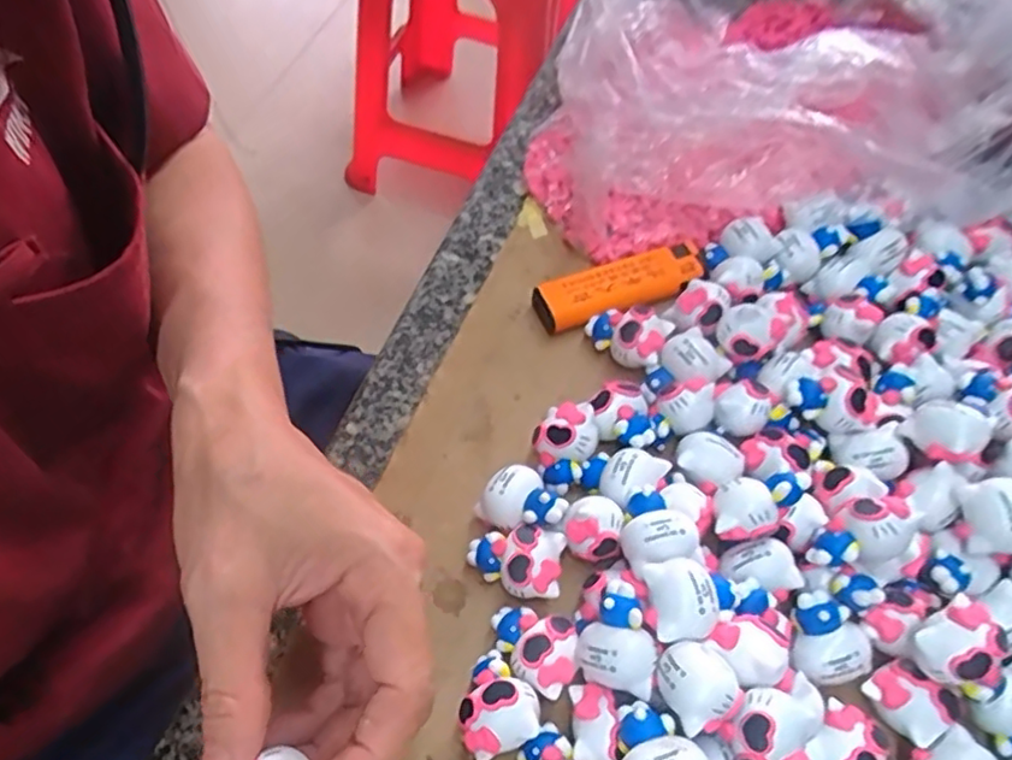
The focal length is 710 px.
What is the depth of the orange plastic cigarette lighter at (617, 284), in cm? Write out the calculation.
Edges: (535, 311), (700, 260)
True span ≈ 8.0 cm
Span in pixels = √((700 - 535)² + (311 - 260)²) = 173 px
Depth = focal length × true span / span in pixels = 710 × 8.0 / 173 = 32.8 cm
